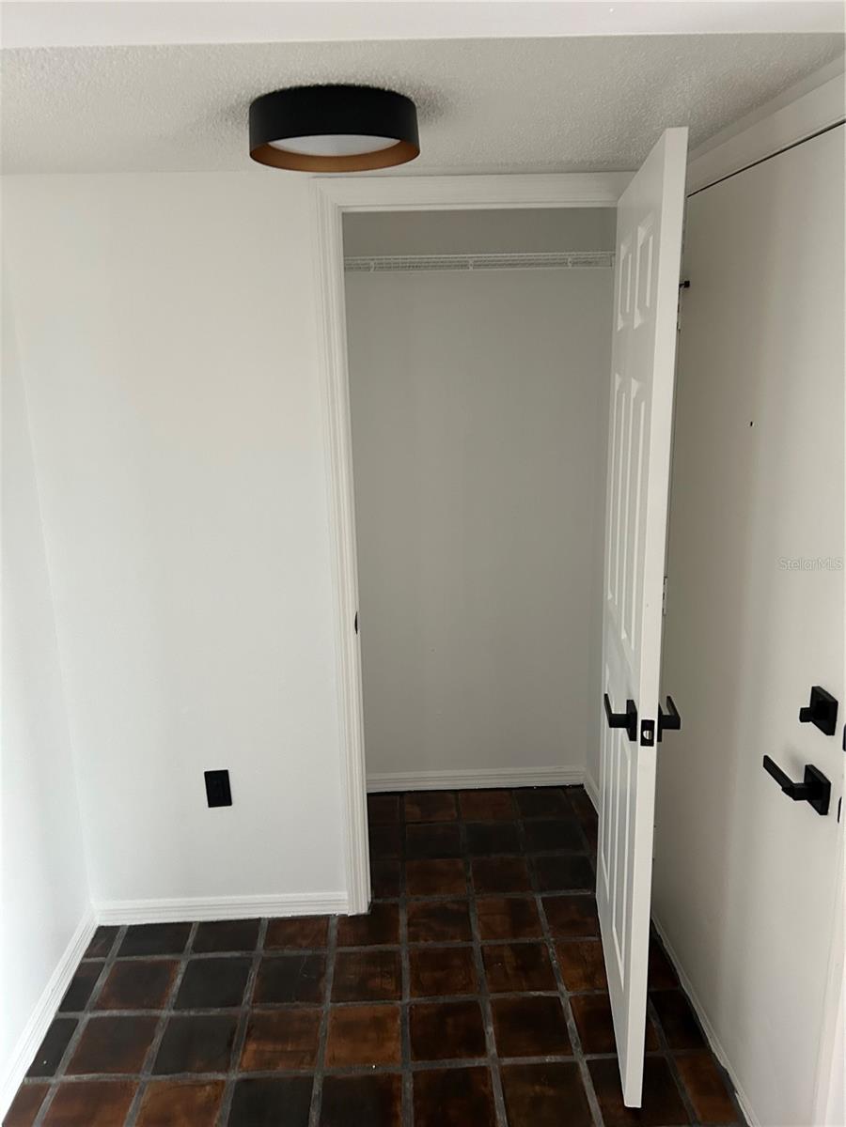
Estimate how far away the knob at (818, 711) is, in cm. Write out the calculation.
Edges: (800, 709), (836, 727)
True size ≈ 7.2 cm
Size in pixels = √((836 - 800)² + (727 - 709)²) = 40 px
Focal length ≈ 850 px
Distance from the camera = focal length × true size / size in pixels = 850 × 7.2 / 40 = 153.0 cm
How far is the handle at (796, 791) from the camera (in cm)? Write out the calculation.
Edges: (762, 762), (830, 799)
True size ≈ 14.5 cm
Size in pixels = √((830 - 762)² + (799 - 762)²) = 77 px
Distance from the camera = focal length × true size / size in pixels = 850 × 14.5 / 77 = 160.1 cm
